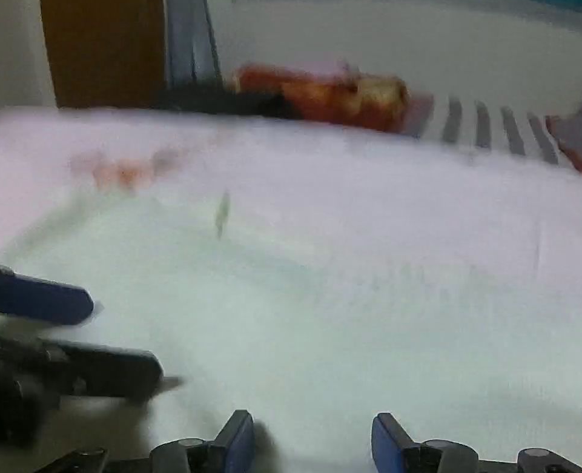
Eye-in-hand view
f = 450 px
Of point (30, 39) and point (356, 438), which is a longer way from the camera?
Answer:
point (30, 39)
What is the distance between the camera and point (579, 407)?
Answer:
6.0 in
I want to know how far point (498, 326) is from the camera.
Answer:
7.8 in
Tell me the distance from the viewpoint to point (199, 39).
Answer:
69.8 in
depth from camera for point (226, 274)
Answer:
9.5 in
Compute the norm of the vector from point (498, 326) to point (165, 103).
Answer:
41.6 in
At what distance from the camera does point (165, 103) appear?
Answer:
42.9 in
